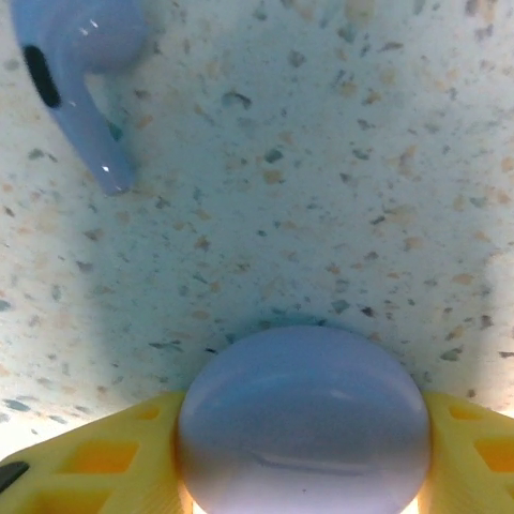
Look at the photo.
How far apart sideways are the gripper tips and the purple earbud near column 70, row 40, and in what direction? Measure in centimetres. A rough figure will do. Use signs: + is right.
=> -3
wrist cam says up or down from the gripper's centerline for the purple earbud near column 70, row 40?
=> up
What depth does the camera see the purple earbud near column 70, row 40 at? Measure in centimetres. A rough figure will do.
=> 5
